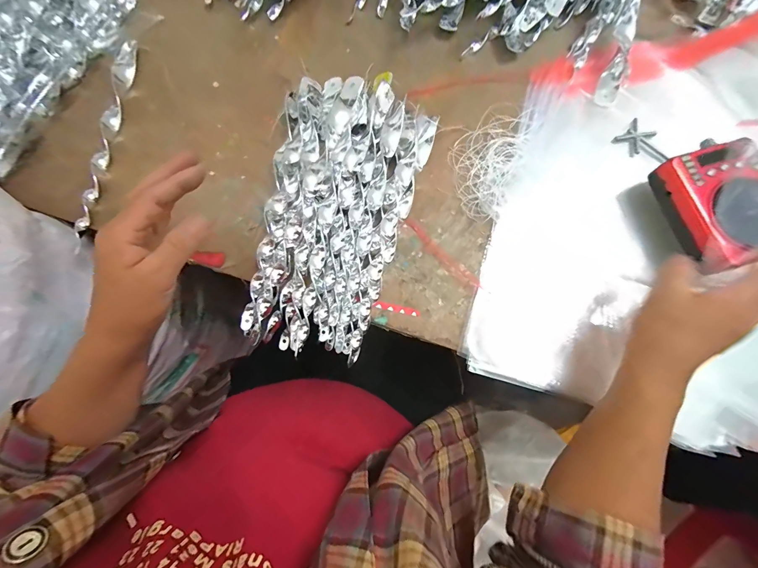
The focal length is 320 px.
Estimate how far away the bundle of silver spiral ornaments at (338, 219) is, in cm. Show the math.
Opposite edges: (355, 76), (296, 353)
Actual size ≈ 30.1 cm
Size in pixels = √((355 - 296)² + (353 - 76)²) = 283 px
Depth = focal length × actual size / size in pixels = 320 × 30.1 / 283 = 34.0 cm
